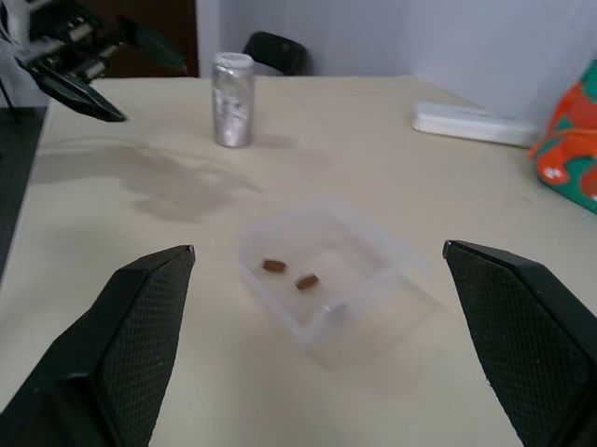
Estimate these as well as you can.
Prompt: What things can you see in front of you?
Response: A table, a clear container with two small brown pieces, a silver can, a white oblong object, a red and green patterned item, a black object and another robot arm.

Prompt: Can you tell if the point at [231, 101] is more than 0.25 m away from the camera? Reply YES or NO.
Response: YES.

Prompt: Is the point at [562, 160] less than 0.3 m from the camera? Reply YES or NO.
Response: NO.

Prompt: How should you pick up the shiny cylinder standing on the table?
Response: Grip it gently around its sides and keep it upright so it doesn't dent or spill.

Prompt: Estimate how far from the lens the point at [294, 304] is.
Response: ~0.27 m.

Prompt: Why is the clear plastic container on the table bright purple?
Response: It isn't purple; it's clear and colourless.

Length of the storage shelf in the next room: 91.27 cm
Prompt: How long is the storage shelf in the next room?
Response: 91.27 cm

